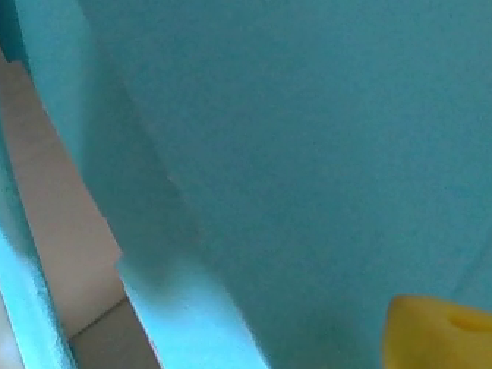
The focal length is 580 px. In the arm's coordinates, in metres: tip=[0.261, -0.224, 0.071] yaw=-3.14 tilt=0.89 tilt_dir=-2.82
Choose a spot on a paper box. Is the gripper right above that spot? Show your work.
Paper box: pixel (318, 104)
Spot straight below the gripper: (33, 253)
Gap right in the image ≈ 0.041 m
Gap up in the image ≈ 0.030 m
Image right, in the arm's axes = (cos(yaw), sin(yaw)) = (cos(-3.14), sin(-3.14)) = (-1.000, -0.002)
Image up, in the arm's axes = (-sin(yaw), cos(yaw)) = (0.002, -1.000)
Move = gap right * image right + gap up * image up = 0.041 * (-1.000, -0.002) + 0.030 * (0.002, -1.000) = (-0.041, -0.030) m
Target = tip + move = (0.261, -0.224) + (-0.041, -0.030) = (0.220, -0.254) m
Distance to move = sqrt((-0.041)^2 + (-0.030)^2) = 0.051 m
Lined up (within 0.02 m)? 0.051 >= 0.02, so no
